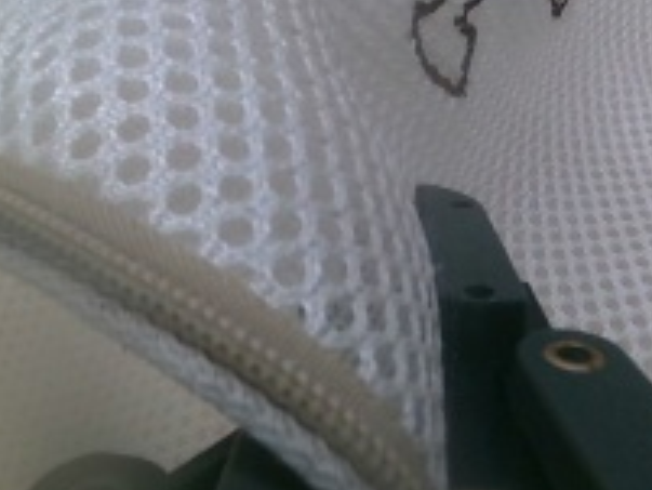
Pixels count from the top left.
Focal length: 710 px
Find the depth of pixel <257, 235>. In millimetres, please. 70 millimetres.
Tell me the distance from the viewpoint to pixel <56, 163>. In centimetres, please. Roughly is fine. 7 centimetres.
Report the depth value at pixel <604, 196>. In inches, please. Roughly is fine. 6 inches.
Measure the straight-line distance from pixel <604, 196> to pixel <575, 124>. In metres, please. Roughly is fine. 0.02 metres.
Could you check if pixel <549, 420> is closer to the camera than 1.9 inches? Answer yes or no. No.
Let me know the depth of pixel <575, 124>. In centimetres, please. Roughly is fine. 17 centimetres.
